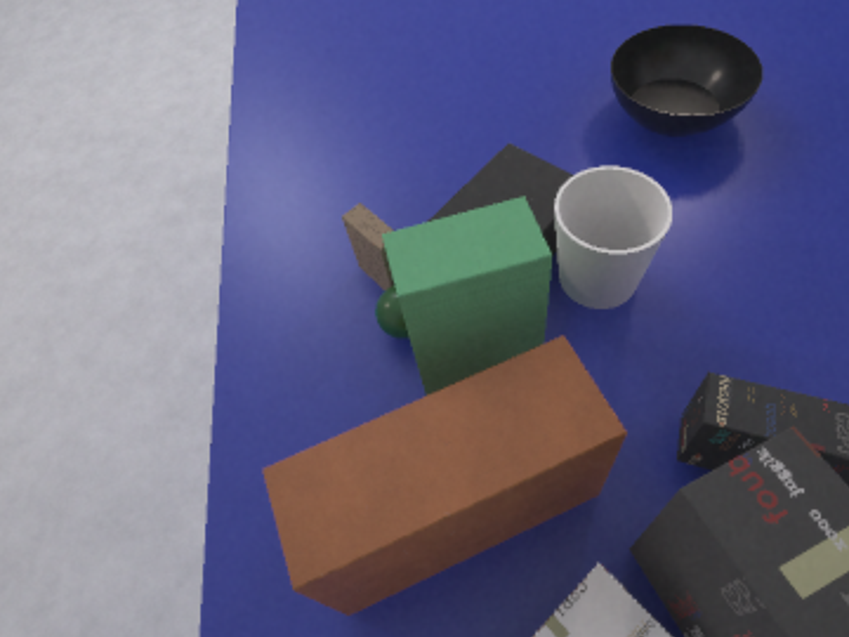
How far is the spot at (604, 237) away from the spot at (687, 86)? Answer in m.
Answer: 0.213
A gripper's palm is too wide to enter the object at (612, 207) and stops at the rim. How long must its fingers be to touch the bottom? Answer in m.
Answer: 0.083
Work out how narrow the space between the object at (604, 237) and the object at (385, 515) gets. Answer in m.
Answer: 0.086
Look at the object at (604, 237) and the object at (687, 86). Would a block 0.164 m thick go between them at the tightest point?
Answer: Nope.
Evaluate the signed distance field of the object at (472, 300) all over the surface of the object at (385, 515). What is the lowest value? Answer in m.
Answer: 0.030
